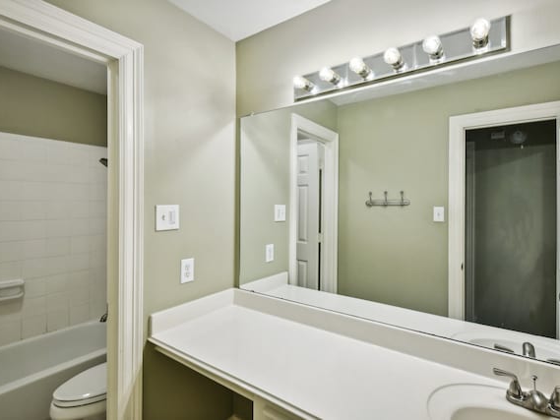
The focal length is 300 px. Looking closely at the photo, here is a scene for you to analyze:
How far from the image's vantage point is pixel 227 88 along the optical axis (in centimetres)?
174

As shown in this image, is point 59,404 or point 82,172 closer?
point 59,404

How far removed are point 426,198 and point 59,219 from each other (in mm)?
2694

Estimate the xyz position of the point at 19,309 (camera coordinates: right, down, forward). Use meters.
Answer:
(-1.90, 0.73, 2.27)

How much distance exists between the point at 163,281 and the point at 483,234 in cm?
138

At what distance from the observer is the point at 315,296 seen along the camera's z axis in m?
1.49

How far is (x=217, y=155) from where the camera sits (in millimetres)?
1672

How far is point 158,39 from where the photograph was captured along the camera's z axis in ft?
4.59

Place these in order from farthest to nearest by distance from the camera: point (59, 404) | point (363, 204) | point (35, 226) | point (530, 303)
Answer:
point (35, 226), point (59, 404), point (363, 204), point (530, 303)

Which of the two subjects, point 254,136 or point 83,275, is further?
point 83,275

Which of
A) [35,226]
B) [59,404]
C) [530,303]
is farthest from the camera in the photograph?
[35,226]

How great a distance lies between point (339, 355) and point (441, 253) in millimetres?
570

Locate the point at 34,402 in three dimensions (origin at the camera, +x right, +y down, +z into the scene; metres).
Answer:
(-1.52, 1.20, 1.92)

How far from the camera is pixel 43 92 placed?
2.38 meters

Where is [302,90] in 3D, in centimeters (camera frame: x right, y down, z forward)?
(12, -60, 151)

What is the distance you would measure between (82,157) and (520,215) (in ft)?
9.90

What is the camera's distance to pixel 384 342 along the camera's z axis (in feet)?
3.96

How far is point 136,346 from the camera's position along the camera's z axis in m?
1.35

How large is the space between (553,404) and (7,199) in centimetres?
313

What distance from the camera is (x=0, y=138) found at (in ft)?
7.21

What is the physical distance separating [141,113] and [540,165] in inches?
60.3

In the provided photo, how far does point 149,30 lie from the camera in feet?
4.48

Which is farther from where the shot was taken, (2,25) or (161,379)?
(161,379)
